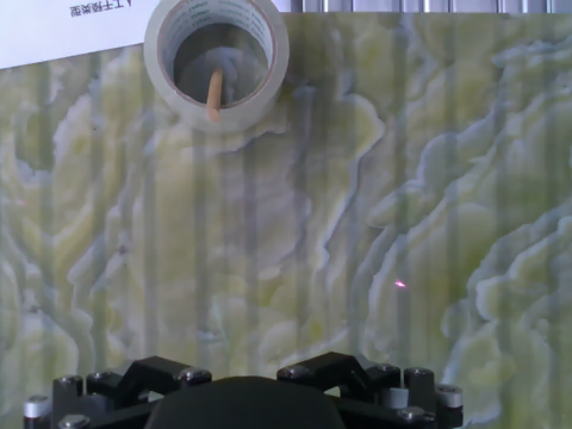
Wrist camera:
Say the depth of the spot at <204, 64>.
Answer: 17 inches
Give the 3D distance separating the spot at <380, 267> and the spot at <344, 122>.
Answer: 5 inches
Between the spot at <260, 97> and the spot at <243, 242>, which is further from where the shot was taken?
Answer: the spot at <243, 242>
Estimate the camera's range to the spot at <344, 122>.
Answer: 17 inches
